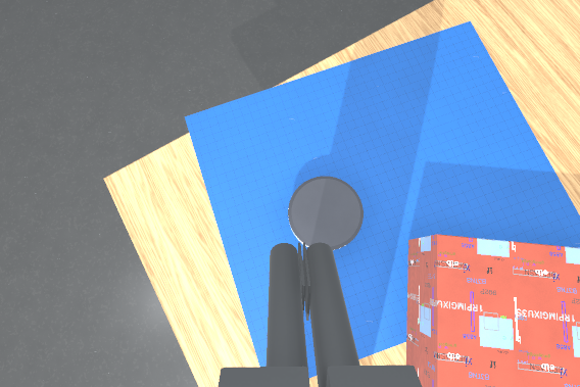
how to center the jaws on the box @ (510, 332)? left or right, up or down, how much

0.193 m right, 0.153 m down

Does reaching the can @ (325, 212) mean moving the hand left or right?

right

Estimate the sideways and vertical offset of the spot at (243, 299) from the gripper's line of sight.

0.052 m left, 0.199 m down

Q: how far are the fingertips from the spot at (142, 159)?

0.354 m

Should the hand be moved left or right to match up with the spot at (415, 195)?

right

